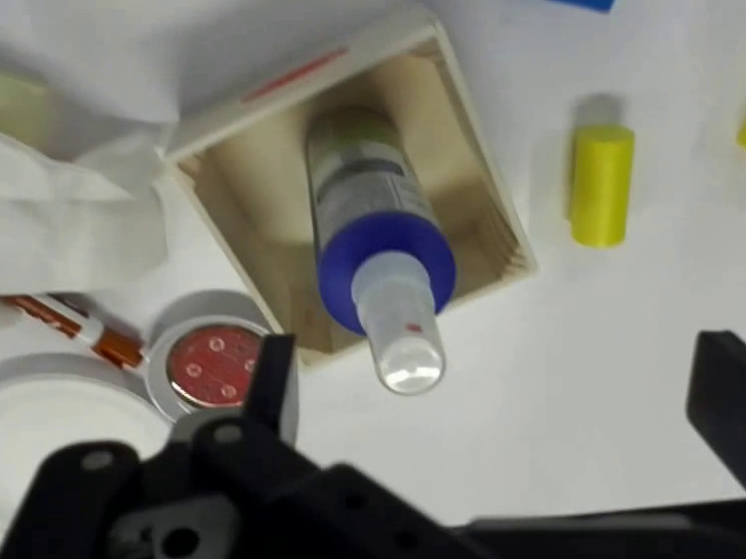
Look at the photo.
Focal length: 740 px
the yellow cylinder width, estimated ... 1.2 inches
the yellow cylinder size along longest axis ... 2.6 inches
